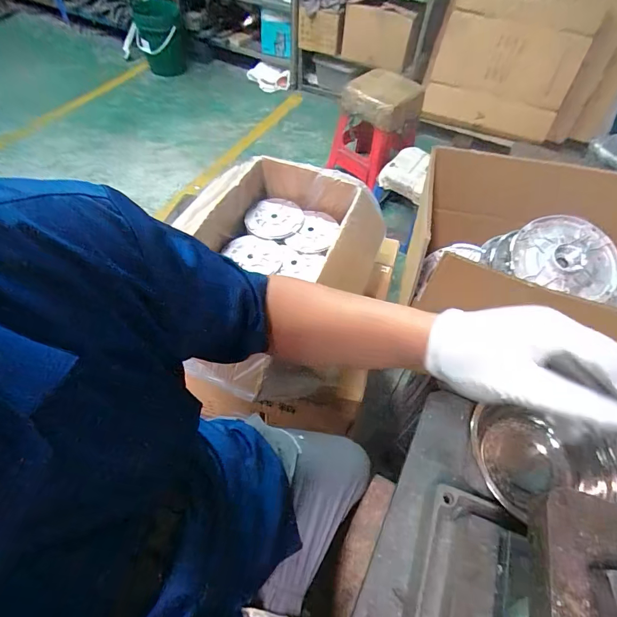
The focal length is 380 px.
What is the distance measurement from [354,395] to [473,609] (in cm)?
38.3

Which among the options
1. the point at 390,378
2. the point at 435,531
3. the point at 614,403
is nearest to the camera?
the point at 614,403

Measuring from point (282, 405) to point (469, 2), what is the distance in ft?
6.470

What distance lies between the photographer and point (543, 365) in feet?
0.817

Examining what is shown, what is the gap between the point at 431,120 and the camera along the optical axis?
2216 mm

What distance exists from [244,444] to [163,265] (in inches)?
14.03

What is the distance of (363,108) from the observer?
1.707 metres

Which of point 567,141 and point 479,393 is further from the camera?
point 567,141

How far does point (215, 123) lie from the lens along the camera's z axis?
2336mm

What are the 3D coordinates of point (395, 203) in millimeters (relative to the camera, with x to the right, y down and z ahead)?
(440, -531, 1932)

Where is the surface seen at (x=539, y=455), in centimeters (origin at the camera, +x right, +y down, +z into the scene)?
(39.2, 24.8, 64.9)

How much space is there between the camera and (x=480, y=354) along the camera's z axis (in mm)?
263

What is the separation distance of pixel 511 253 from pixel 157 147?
2.113 m

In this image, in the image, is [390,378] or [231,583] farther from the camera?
[390,378]

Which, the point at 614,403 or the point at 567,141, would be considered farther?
the point at 567,141

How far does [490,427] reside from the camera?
0.679 m

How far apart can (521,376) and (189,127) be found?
251.5 centimetres

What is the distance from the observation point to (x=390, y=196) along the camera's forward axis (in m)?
1.934

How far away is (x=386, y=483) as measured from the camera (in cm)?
86.1

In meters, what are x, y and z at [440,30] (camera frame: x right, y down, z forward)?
(0.657, -1.388, 1.914)

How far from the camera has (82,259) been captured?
0.745 ft

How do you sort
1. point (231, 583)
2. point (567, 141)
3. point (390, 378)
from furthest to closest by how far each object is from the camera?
1. point (567, 141)
2. point (390, 378)
3. point (231, 583)

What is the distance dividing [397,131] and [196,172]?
3.572 feet
